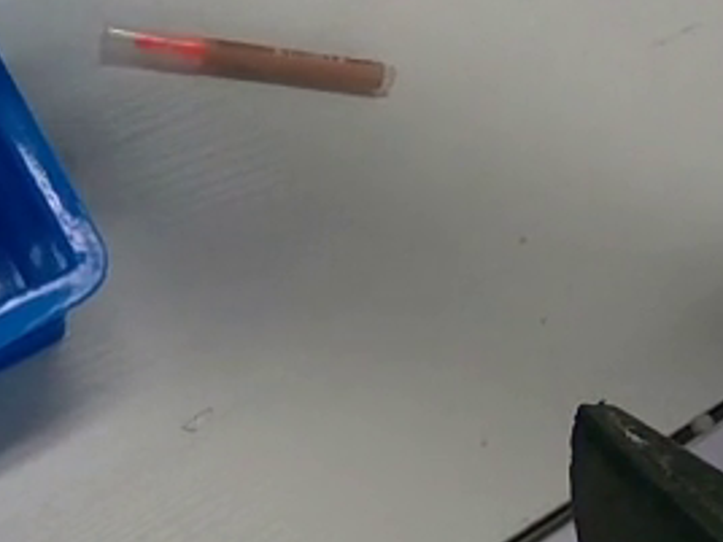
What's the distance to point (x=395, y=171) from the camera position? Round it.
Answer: Approx. 44cm
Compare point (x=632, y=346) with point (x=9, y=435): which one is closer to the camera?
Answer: Point (x=9, y=435)
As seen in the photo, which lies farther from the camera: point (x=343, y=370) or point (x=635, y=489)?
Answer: Point (x=343, y=370)
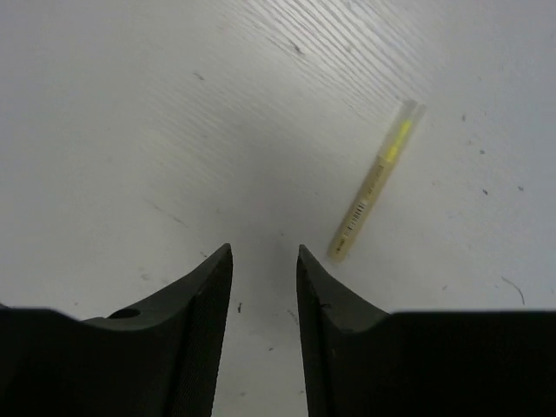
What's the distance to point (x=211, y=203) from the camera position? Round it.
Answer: Approx. 24cm
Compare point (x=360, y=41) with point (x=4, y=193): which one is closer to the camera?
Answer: Point (x=360, y=41)
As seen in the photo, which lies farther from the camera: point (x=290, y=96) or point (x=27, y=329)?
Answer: Point (x=290, y=96)
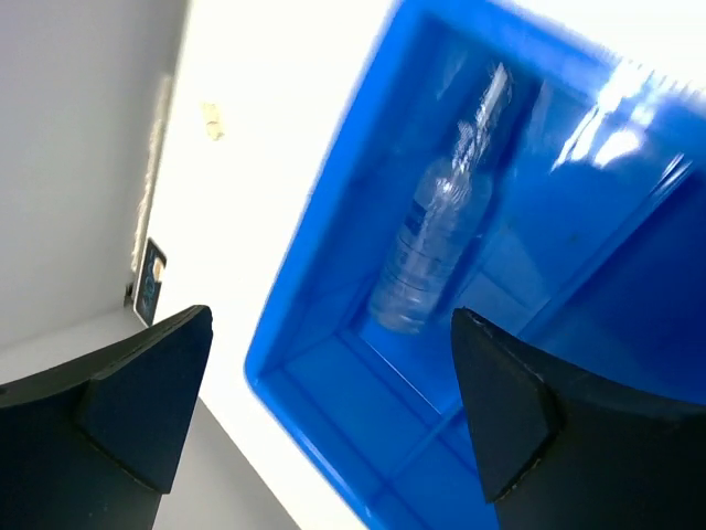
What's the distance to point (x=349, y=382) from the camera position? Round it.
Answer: Approx. 24cm
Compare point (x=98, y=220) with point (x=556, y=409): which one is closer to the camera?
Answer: Point (x=556, y=409)
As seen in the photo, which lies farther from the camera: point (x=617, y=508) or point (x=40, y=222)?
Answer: Point (x=40, y=222)
